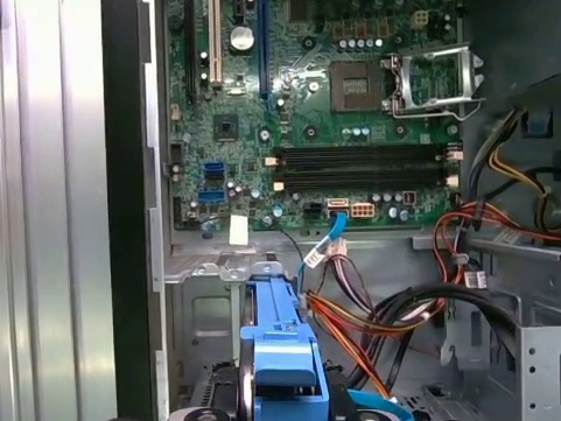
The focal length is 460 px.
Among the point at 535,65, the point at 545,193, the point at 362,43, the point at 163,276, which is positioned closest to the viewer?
the point at 163,276

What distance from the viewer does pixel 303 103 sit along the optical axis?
1.292 ft

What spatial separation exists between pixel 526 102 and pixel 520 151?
0.061m

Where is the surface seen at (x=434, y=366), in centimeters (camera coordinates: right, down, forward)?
(13.6, 13.9, 41.7)

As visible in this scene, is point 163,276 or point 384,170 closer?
point 163,276

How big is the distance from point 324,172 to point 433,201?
3.78 inches

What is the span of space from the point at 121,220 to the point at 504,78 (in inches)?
11.27

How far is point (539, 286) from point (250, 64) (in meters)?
0.269

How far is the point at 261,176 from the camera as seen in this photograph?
0.392m

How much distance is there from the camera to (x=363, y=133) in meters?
0.390

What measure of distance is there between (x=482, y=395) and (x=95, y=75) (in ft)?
1.390

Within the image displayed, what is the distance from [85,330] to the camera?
0.403m

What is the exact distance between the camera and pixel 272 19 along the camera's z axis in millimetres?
391

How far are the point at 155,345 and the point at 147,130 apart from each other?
114 millimetres

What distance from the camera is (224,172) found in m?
0.388

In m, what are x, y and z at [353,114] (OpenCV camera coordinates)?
(0.061, -0.080, 0.396)

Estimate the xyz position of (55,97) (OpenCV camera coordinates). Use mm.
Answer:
(-202, -102, 399)

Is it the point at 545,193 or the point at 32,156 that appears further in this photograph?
the point at 32,156

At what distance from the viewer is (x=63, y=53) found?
39.9cm

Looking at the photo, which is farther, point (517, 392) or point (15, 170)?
point (15, 170)

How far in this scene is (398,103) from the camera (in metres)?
0.394

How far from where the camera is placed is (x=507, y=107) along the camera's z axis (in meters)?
0.383

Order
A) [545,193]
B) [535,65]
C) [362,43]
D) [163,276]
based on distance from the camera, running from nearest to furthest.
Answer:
[163,276] < [535,65] < [545,193] < [362,43]
